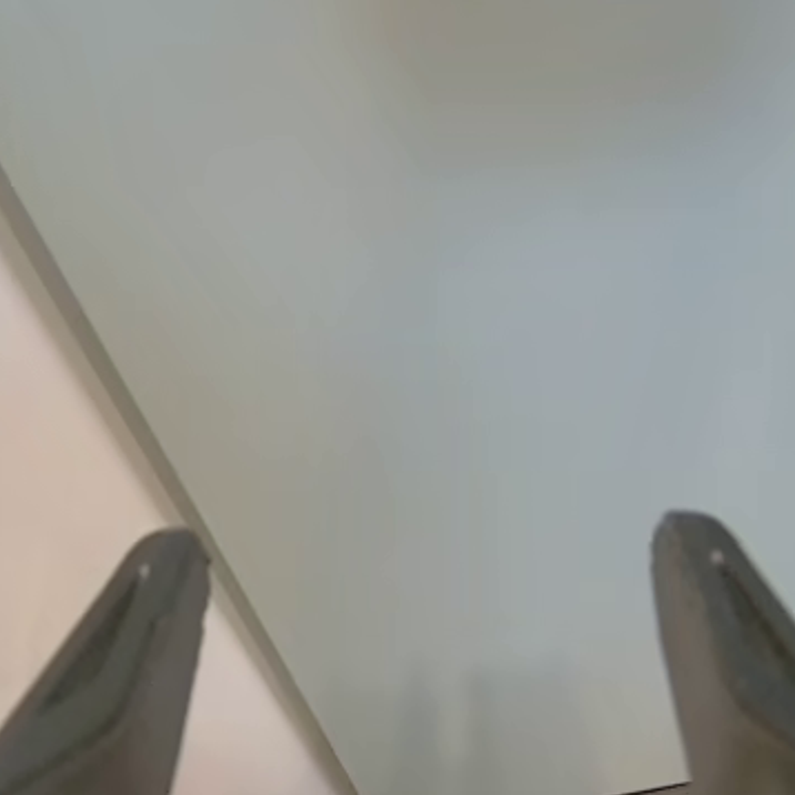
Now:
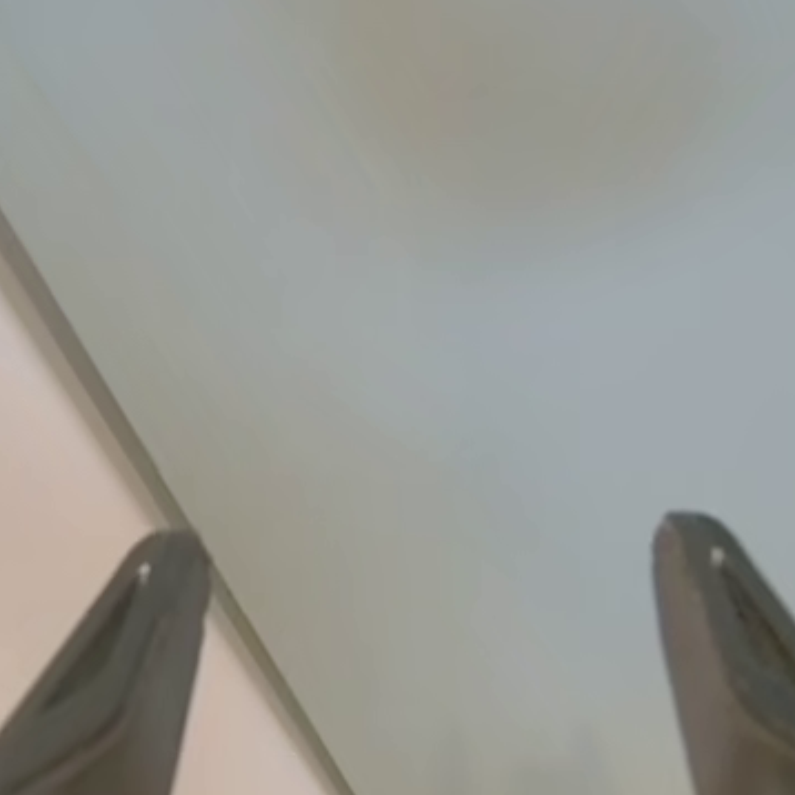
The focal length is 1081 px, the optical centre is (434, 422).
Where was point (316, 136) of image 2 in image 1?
out of view
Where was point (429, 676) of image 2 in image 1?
[402, 600]
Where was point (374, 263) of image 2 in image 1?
[364, 137]
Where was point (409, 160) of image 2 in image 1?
[411, 18]
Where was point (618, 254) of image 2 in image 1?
[641, 144]
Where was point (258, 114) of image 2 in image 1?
out of view
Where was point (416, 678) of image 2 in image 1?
[388, 601]
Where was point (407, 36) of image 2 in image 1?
out of view
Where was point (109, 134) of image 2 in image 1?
out of view
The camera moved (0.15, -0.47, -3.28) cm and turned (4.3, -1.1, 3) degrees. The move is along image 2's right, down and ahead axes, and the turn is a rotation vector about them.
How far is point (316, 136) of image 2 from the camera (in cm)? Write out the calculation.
Match in image 1: out of view, so can't triangulate
Depth ≈ 28.0 cm
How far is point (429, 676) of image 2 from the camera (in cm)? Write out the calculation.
Match in image 1: (402, 600)
Lens distortion: small
Corrected for the turn = (402, 600) rotated by (-4.3, 1.1, -3) degrees = (434, 685)
Disparity in y = 685 − 676 = 9 px, too small to triangulate
Depth ≈ 40.7 cm
